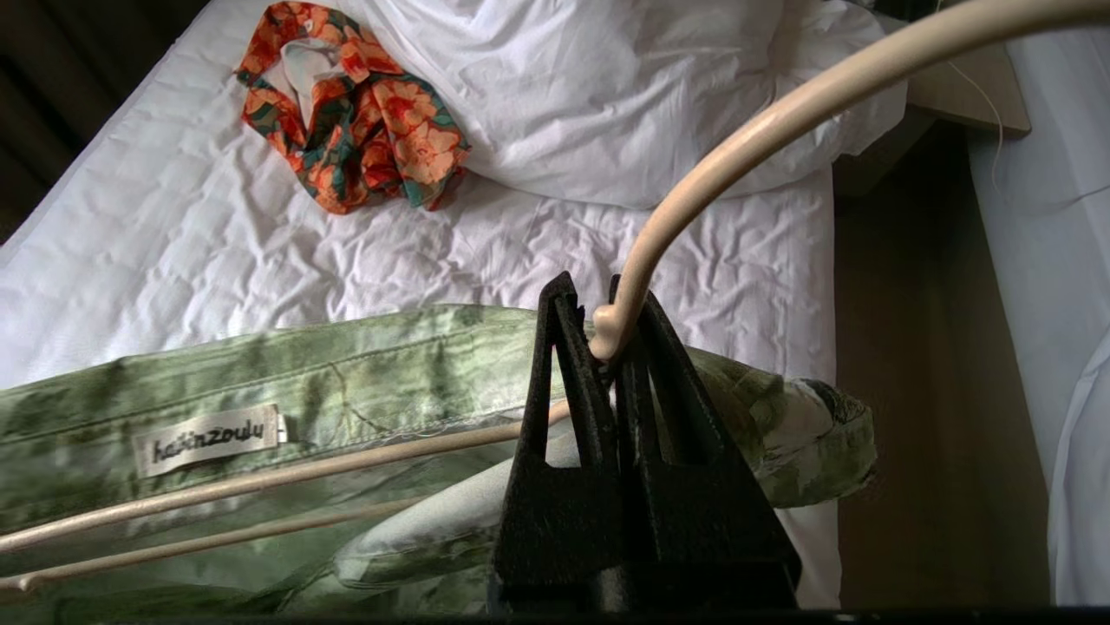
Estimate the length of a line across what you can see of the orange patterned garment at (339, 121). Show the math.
True size ≈ 22.1 cm
Endpoints: (295, 171), (393, 62)
Apparent size = √((393 − 295)² + (171 − 62)²) = 147 px
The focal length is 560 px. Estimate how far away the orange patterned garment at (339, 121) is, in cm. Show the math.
Depth = focal length × true size / apparent size = 560 × 22.1 / 147 = 84.2 cm
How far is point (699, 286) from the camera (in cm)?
83.3
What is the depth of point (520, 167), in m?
0.837
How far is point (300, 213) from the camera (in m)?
0.825
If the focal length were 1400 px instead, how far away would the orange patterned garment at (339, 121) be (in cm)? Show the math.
Depth = focal length × true size / apparent size = 1400 × 22.1 / 147 = 210.5 cm
